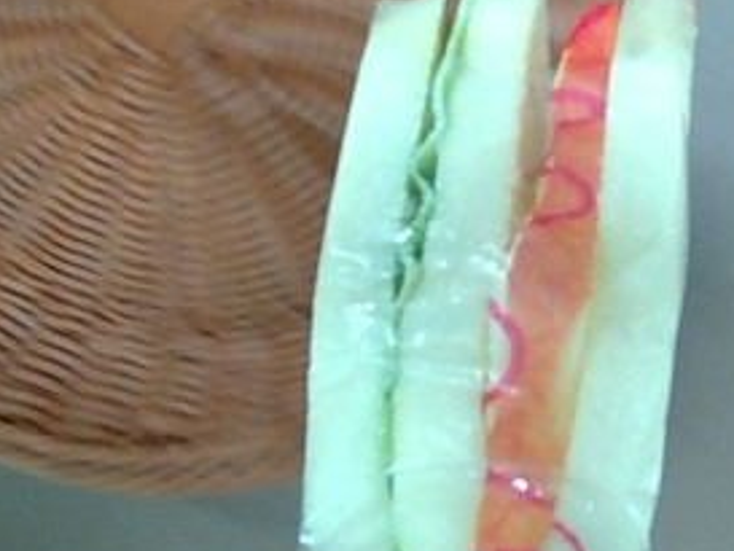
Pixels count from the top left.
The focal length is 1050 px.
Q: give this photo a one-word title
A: sandwich
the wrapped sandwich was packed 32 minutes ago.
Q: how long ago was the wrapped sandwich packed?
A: 32 minutes ago
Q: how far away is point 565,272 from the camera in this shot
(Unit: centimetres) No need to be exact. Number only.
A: 13
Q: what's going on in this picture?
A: a plastic-wrapped sandwich with white bread and green and orange-red fillings is seen up close, with a brown woven basket beside it on a grey surface.
